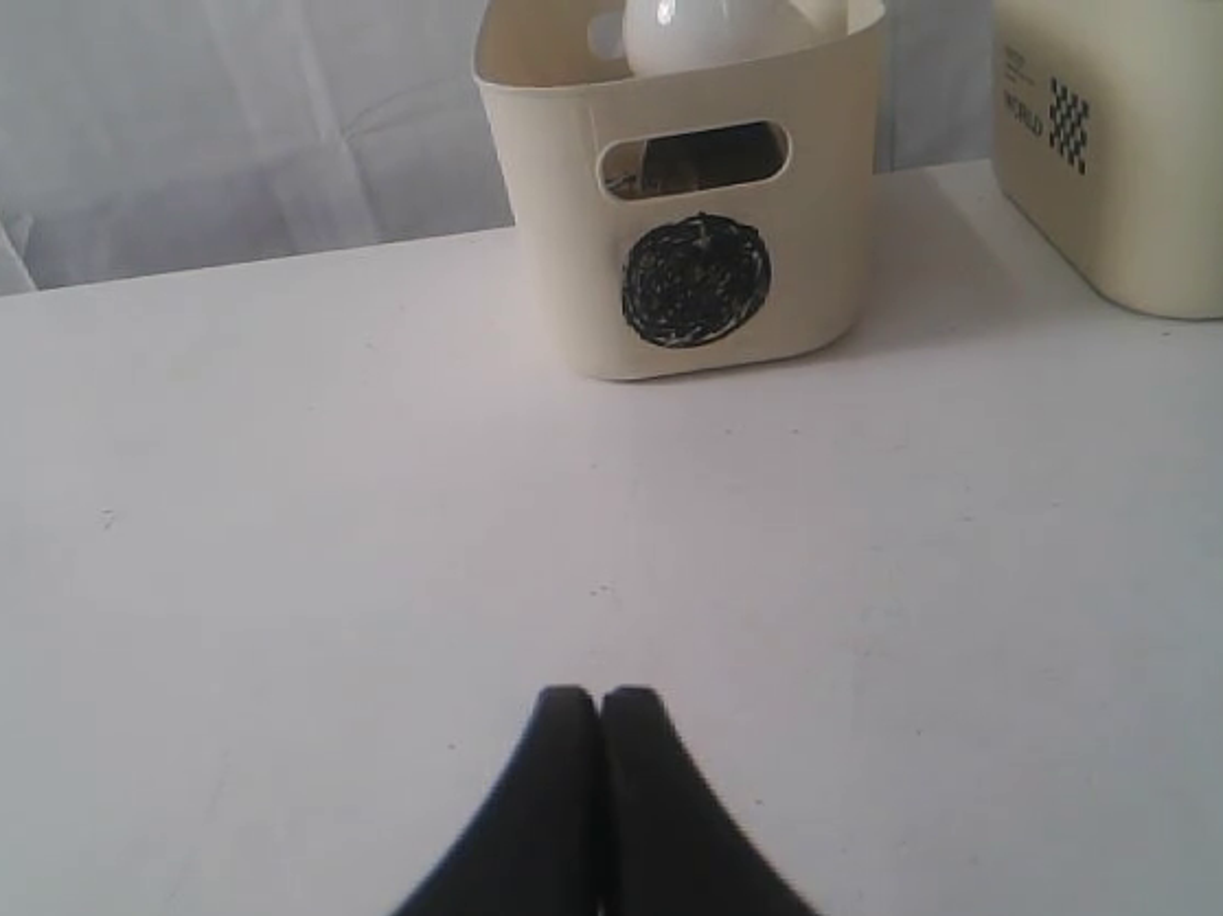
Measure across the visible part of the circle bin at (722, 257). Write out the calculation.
Real size: about 15.8 cm
Opposite edges: (509, 189), (871, 189)
Size in the image = 871 - 509 = 362 px
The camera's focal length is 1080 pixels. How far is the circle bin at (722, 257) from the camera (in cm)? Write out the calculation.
Distance = focal length * real size / size in the image = 1080 * 15.8 / 362 = 47.1 cm
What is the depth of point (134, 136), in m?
0.745
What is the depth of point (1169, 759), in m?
0.300
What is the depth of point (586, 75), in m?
0.646
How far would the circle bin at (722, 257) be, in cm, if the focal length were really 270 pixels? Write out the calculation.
Distance = focal length * real size / size in the image = 270 * 15.8 / 362 = 11.8 cm
